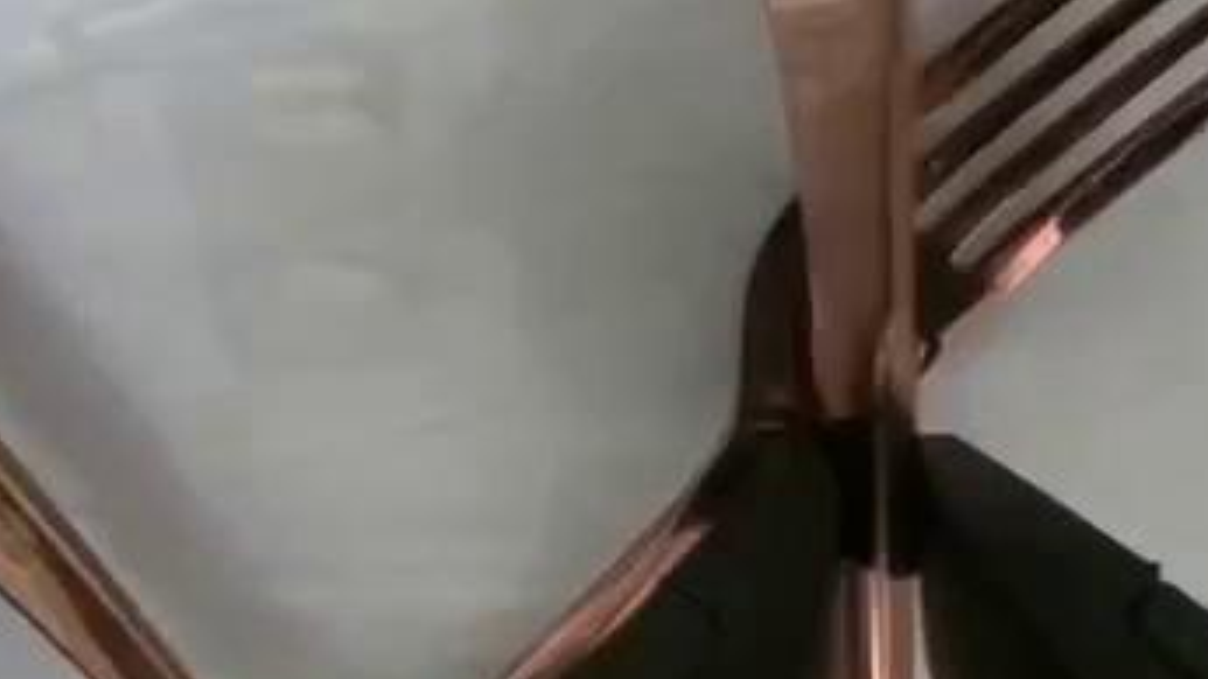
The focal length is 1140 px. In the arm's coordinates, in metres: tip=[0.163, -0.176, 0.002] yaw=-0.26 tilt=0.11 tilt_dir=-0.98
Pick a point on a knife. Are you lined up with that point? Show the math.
Knife: pixel (828, 75)
Going straight down, the gripper lands at: (849, 422)
Offset right in the picture ≈ -0.003 m
Offset up in the picture ≈ 0.039 m
Picture right, in the arm's axes = (cos(yaw), sin(yaw)) = (cos(-0.26), sin(-0.26)) = (0.966, -0.257)
Picture up, in the arm's axes = (-sin(yaw), cos(yaw)) = (0.257, 0.966)
Move = offset right × picture right + offset up × picture up = -0.003 × (0.966, -0.257) + 0.039 × (0.257, 0.966) = (0.007, 0.038) m
Target = tip + move = (0.163, -0.176) + (0.007, 0.038) = (0.170, -0.138) m
Distance to move = √(0.007² + 0.038²) = 0.039 m
Lined up (within 0.02 m)? 0.039 ≥ 0.02, so no
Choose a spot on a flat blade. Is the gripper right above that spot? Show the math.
Flat blade: pixel (842, 341)
Going straight down, the gripper lands at: (849, 422)
Offset right in the picture ≈ -0.002 m
Offset up in the picture ≈ 0.015 m
Picture right, in the arm's axes = (cos(yaw), sin(yaw)) = (cos(-0.26), sin(-0.26)) = (0.966, -0.257)
Picture up, in the arm's axes = (-sin(yaw), cos(yaw)) = (0.257, 0.966)
Move = offset right × picture right + offset up × picture up = -0.002 × (0.966, -0.257) + 0.015 × (0.257, 0.966) = (0.002, 0.015) m
Target = tip + move = (0.163, -0.176) + (0.002, 0.015) = (0.165, -0.161) m
Distance to move = √(0.002² + 0.015²) = 0.015 m
Lined up (within 0.02 m)? 0.015 < 0.02, so yes
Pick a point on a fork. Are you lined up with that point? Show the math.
Fork: pixel (1143, 8)
Going straight down, the gripper lands at: (849, 422)
Offset right in the picture ≈ 0.027 m
Offset up in the picture ≈ 0.043 m
Picture right, in the arm's axes = (cos(yaw), sin(yaw)) = (cos(-0.26), sin(-0.26)) = (0.966, -0.257)
Picture up, in the arm's axes = (-sin(yaw), cos(yaw)) = (0.257, 0.966)
Move = offset right × picture right + offset up × picture up = 0.027 × (0.966, -0.257) + 0.043 × (0.257, 0.966) = (0.037, 0.035) m
Target = tip + move = (0.163, -0.176) + (0.037, 0.035) = (0.200, -0.141) m
Distance to move = √(0.037² + 0.035²) = 0.051 m
Lined up (within 0.02 m)? 0.051 ≥ 0.02, so no
